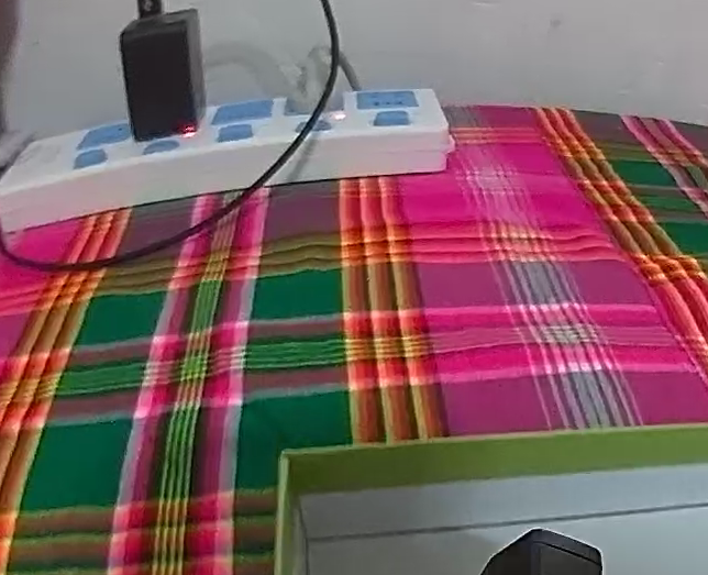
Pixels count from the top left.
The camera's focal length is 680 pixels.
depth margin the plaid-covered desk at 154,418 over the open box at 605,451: 6cm
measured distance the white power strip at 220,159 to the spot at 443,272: 14cm
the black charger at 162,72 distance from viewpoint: 34cm
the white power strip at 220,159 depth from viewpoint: 35cm
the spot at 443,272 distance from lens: 28cm
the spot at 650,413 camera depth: 20cm
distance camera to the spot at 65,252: 32cm
